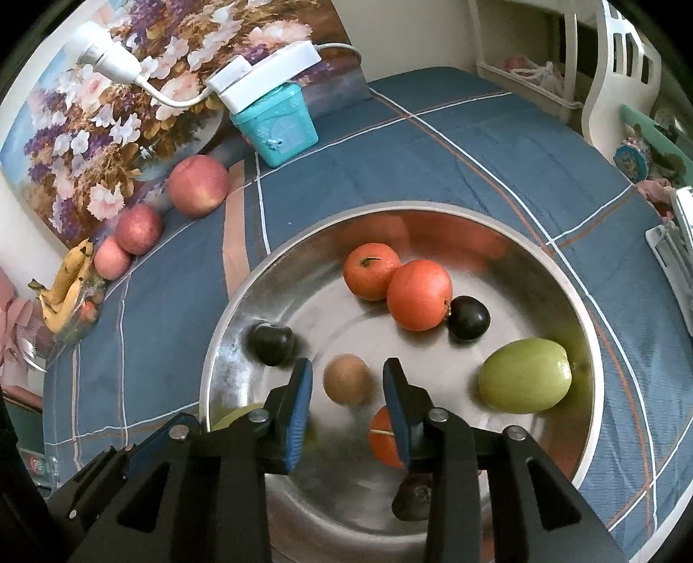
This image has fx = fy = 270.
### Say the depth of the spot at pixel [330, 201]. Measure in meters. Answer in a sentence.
The z-distance from the camera to the spot at pixel [330, 201] is 0.215 m.

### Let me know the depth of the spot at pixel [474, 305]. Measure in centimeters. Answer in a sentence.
Measured from the camera, the spot at pixel [474, 305] is 13.2 cm away.

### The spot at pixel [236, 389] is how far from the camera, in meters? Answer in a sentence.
Looking through the camera, the spot at pixel [236, 389] is about 0.157 m away.

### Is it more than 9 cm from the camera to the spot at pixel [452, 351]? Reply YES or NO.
YES.

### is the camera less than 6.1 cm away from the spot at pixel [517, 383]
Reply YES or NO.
NO.

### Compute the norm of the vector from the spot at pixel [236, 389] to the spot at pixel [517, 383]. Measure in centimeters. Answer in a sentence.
From the spot at pixel [236, 389] to the spot at pixel [517, 383] it is 16.2 cm.

